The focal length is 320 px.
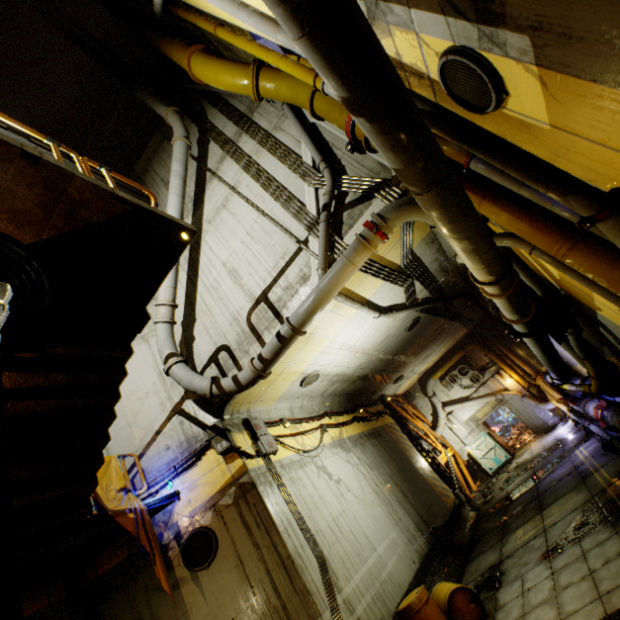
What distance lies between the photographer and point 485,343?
2107 centimetres

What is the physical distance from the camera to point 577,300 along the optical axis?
21.8 ft

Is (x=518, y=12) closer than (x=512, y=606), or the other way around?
(x=518, y=12)

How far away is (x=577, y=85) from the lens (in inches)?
100.0

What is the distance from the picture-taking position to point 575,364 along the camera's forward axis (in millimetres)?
13510

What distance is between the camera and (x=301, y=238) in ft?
27.9

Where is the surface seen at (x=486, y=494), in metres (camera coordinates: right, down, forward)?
(8.83, 9.25, 15.76)

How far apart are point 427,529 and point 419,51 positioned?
13870 millimetres

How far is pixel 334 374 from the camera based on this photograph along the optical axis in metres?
12.4

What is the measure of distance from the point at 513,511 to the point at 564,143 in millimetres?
12726

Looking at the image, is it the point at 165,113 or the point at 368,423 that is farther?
the point at 368,423

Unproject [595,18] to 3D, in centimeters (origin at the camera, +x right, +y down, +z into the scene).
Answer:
(186, -190, 205)

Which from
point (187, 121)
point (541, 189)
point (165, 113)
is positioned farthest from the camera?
point (187, 121)

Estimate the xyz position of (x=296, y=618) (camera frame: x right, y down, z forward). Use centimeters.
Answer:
(-28, 635, 650)

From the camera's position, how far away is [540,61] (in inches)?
103

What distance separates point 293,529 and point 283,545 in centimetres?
49

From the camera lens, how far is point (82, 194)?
14.9ft

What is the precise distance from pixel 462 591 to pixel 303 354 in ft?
21.5

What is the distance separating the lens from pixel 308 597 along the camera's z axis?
667 cm

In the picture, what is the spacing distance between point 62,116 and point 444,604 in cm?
3184

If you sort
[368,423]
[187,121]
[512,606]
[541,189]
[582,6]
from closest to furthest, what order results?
[582,6], [541,189], [512,606], [187,121], [368,423]

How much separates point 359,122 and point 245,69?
25.1 ft

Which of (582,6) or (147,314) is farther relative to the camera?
(147,314)
